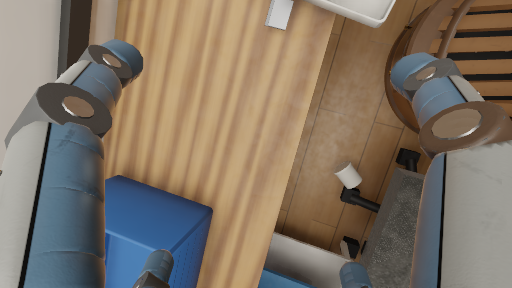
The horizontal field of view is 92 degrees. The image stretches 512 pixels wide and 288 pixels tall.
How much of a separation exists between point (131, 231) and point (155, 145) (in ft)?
0.687

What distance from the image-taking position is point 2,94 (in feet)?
1.246

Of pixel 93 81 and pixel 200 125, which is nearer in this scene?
pixel 93 81

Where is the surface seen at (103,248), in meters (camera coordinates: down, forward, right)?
(0.025, 0.059, -0.037)

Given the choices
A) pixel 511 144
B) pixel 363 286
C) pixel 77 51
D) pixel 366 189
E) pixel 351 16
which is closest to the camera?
pixel 511 144

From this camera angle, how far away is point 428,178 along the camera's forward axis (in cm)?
6.9

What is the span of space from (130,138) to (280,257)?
2.844ft

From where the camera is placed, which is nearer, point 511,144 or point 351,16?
point 511,144

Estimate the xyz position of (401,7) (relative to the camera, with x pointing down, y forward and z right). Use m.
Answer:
(-0.578, 1.042, 0.616)

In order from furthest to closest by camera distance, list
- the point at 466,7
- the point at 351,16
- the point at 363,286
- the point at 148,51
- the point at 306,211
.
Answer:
the point at 306,211, the point at 466,7, the point at 148,51, the point at 351,16, the point at 363,286

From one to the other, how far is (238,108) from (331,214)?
3.170ft

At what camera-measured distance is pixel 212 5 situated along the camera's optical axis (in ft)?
1.582

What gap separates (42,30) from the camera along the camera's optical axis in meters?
0.407

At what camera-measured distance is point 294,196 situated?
4.226ft

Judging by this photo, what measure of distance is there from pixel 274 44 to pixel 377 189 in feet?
3.256

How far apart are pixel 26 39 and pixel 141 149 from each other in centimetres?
27.4

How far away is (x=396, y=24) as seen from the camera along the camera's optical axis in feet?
3.466

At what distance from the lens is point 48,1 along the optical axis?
15.89 inches

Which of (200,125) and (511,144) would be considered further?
(200,125)

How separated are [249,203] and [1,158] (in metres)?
0.435

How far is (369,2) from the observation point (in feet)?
1.369

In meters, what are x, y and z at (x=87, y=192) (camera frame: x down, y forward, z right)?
(0.012, 0.063, -0.043)

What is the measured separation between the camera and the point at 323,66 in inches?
45.34
